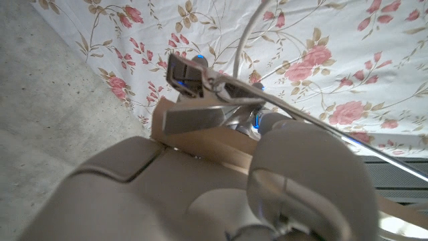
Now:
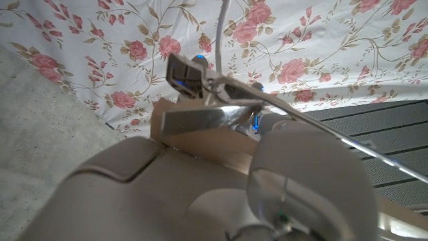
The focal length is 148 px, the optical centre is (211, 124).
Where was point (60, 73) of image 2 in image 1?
[125, 92]
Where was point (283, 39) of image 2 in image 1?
[342, 81]
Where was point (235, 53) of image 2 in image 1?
[284, 90]
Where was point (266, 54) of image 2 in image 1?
[319, 93]
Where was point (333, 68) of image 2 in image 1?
[402, 115]
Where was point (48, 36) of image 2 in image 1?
[125, 65]
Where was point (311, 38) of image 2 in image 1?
[376, 82]
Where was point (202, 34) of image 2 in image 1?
[254, 71]
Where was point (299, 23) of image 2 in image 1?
[364, 67]
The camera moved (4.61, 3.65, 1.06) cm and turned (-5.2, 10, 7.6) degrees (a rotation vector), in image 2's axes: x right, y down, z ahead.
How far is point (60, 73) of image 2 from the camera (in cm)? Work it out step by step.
Same point in image 1: (125, 92)
Lens distortion: small, but non-square pixels can throw off triangulation
Depth ≈ 41.8 cm
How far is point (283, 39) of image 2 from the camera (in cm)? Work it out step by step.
Same point in image 1: (342, 81)
Lens distortion: small, but non-square pixels can throw off triangulation
Depth ≈ 39.1 cm
